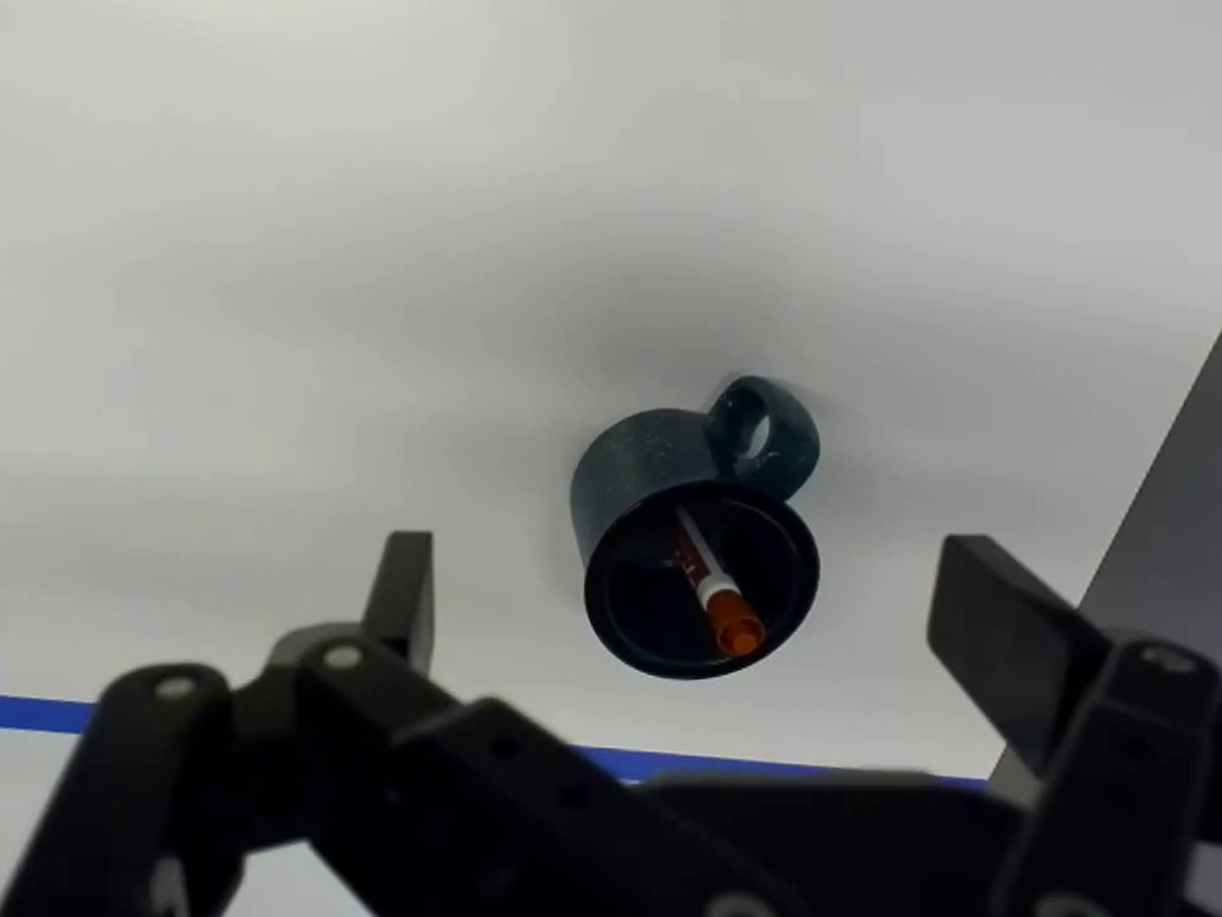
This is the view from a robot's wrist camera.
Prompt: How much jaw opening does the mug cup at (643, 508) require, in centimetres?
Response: The width of the mug cup at (643, 508) is 9.3 centimetres.

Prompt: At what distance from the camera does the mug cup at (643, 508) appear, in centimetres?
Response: Measured from the camera, the mug cup at (643, 508) is 38.8 centimetres away.

